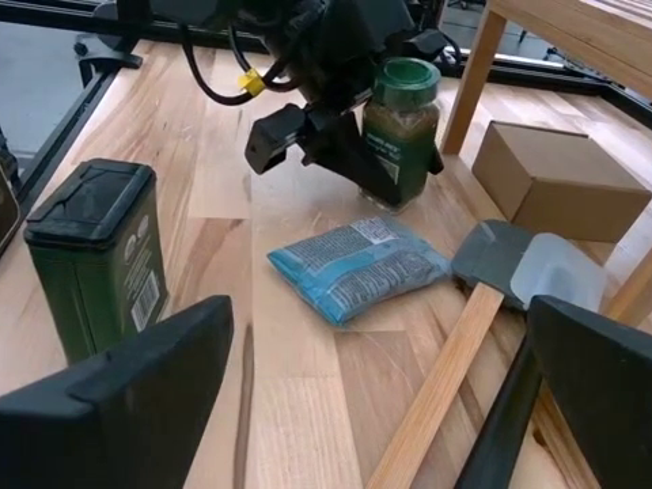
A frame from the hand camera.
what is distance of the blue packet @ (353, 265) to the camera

The camera is 10.2 inches from the blue packet @ (353, 265).

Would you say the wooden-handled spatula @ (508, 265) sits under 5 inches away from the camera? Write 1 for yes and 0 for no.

0

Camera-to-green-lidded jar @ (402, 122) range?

Somewhere near 11.2 inches.

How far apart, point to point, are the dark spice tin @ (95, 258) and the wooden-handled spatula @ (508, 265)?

roughly 9.2 inches

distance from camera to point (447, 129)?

Approximately 16.5 inches.

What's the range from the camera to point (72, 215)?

Roughly 6.7 inches from the viewpoint.

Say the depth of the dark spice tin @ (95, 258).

6.6 inches from the camera.

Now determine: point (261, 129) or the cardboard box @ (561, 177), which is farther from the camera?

The cardboard box @ (561, 177) is further.

